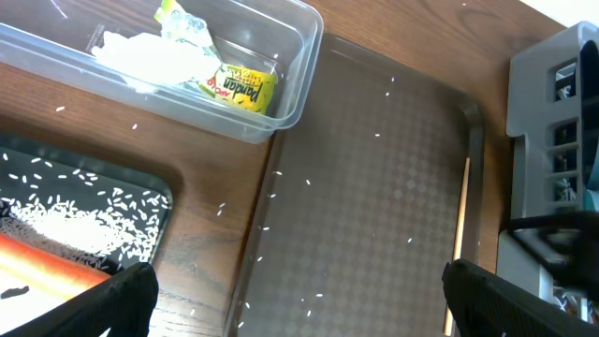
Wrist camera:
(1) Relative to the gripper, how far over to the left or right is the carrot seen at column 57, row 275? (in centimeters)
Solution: Should be 20.1 cm to the left.
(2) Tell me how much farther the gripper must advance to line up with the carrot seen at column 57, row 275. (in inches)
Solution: Roughly 4.4 in.
